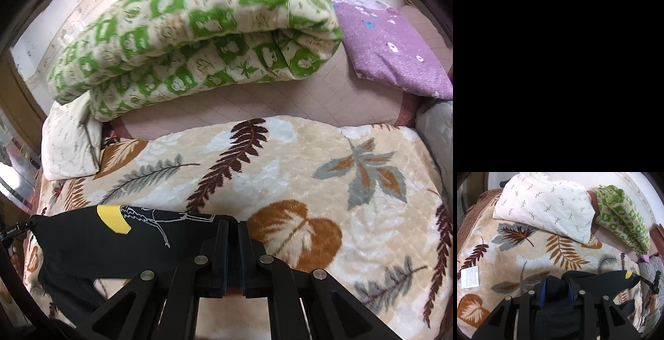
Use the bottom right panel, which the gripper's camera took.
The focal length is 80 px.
Work out how far the leaf-patterned blanket at column 508, row 256 is from the camera's viewpoint.
A. 88.3 cm
B. 41.3 cm
C. 19.3 cm
=> C. 19.3 cm
Does the surface at column 552, row 220 fall at a range of less than 50 cm from the camera?
A. Yes
B. No
=> A. Yes
If I drew a straight line from the surface at column 515, row 236 to the leaf-patterned blanket at column 508, row 256, how long would it be?
A. 5.0 cm
B. 7.2 cm
C. 14.8 cm
D. 10.3 cm
=> B. 7.2 cm
